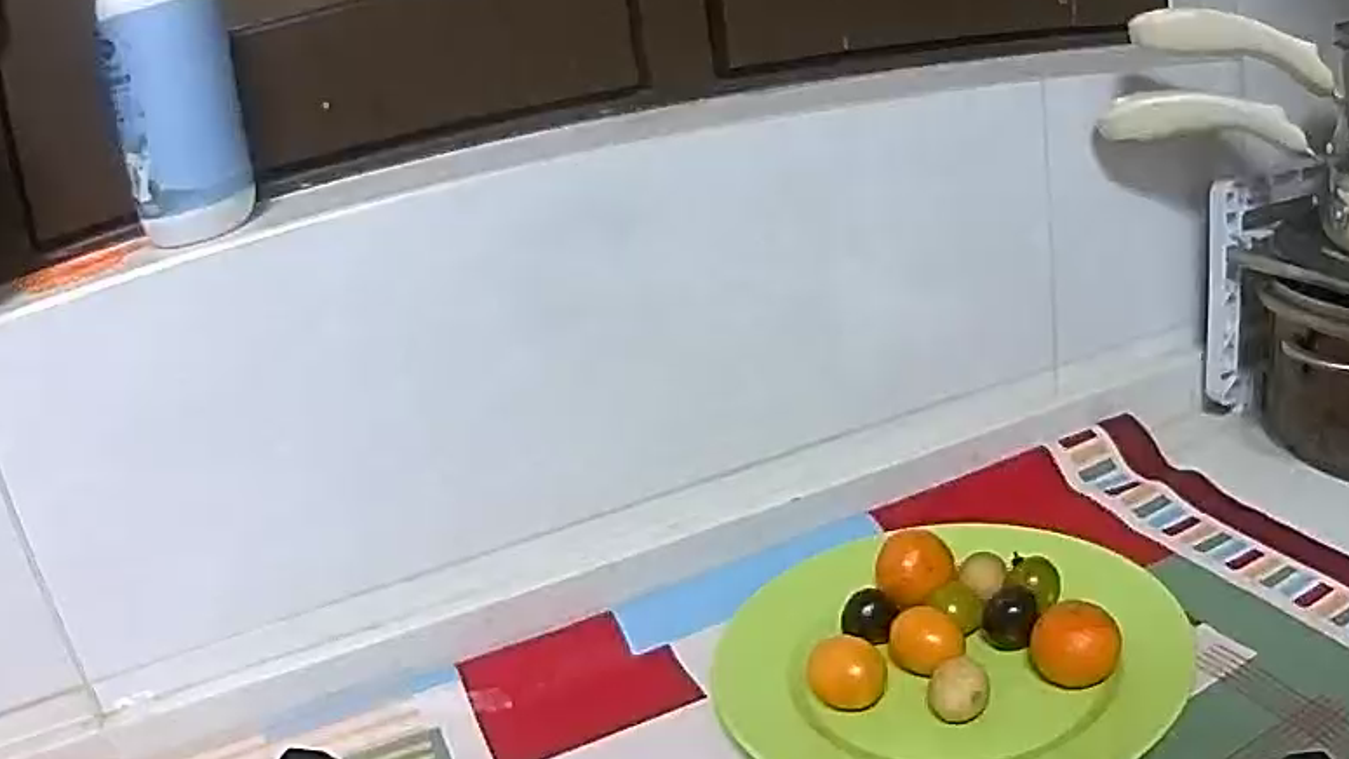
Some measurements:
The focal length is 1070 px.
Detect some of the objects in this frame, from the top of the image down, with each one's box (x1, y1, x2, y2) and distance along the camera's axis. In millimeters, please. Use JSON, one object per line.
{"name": "orange tomato", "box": [874, 529, 956, 606], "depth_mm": 518}
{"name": "orange tomato", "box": [1029, 601, 1121, 689], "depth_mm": 451}
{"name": "orange tomato", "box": [889, 606, 964, 675], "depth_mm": 474}
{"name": "orange tomato", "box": [806, 635, 886, 712], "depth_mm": 459}

